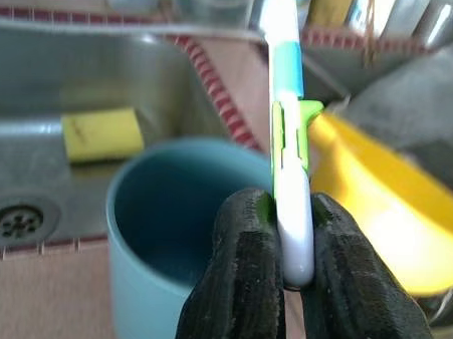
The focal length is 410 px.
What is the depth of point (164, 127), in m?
0.535
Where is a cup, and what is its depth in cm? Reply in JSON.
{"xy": [184, 186], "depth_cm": 19.5}
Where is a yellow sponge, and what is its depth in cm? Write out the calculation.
Position in the image: (96, 135)
Endpoints: (64, 139), (140, 131)
Size in pixels = √((140 - 64)² + (139 - 131)²) = 76 px
Physical size ≈ 9.1 cm
Distance = focal length · physical size / size in pixels = 410 · 9.1 / 76 = 49.1 cm
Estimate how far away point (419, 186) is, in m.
0.272
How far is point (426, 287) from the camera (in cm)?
20.0
